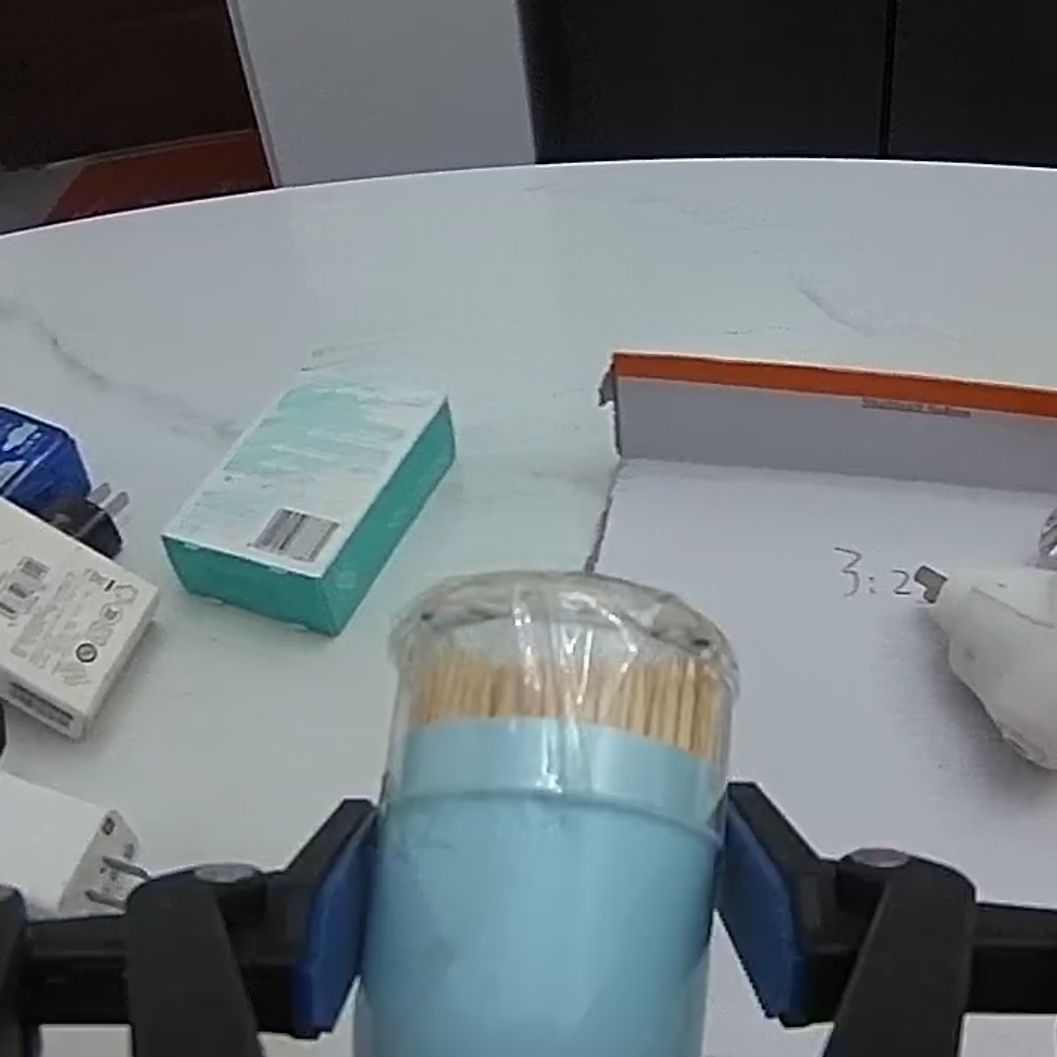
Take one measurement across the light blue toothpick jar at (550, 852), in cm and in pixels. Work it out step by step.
Physical size: about 3.8 cm
Endpoints: (378, 836), (716, 868)
Size in the image = sqrt((716 - 378)^2 + (868 - 836)^2) = 340 px
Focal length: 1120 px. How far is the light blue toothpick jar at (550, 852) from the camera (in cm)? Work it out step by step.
Distance from the camera = focal length * physical size / size in the image = 1120 * 3.8 / 340 = 12.5 cm
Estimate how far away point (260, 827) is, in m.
0.335
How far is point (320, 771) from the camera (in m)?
0.348
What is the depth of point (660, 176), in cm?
58.6
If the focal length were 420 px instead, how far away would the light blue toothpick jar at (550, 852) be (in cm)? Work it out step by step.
Distance from the camera = focal length * physical size / size in the image = 420 * 3.8 / 340 = 4.7 cm
